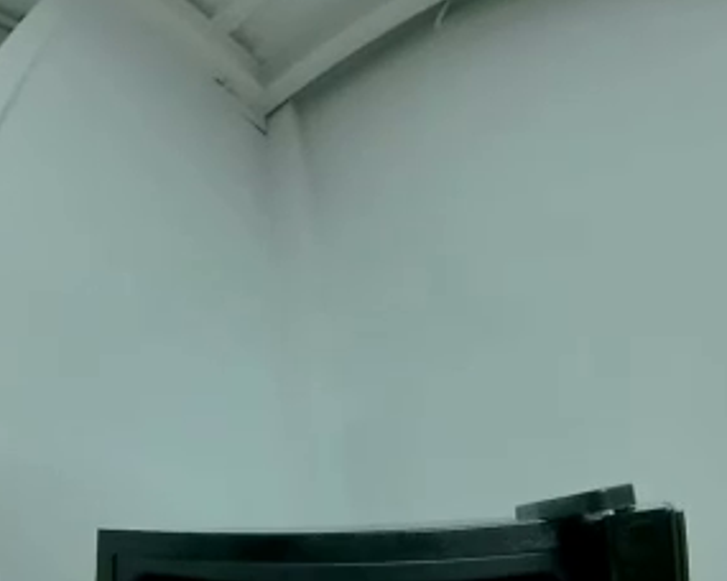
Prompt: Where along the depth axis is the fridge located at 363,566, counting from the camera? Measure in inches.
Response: 8.1 inches

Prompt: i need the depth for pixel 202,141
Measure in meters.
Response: 1.226 meters

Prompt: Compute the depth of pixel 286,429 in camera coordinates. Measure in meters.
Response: 1.014 meters

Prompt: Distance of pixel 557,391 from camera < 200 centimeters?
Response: yes

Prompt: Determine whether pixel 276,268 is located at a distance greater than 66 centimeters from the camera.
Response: yes

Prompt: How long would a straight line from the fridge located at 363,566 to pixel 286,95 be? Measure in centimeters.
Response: 181.6 centimeters

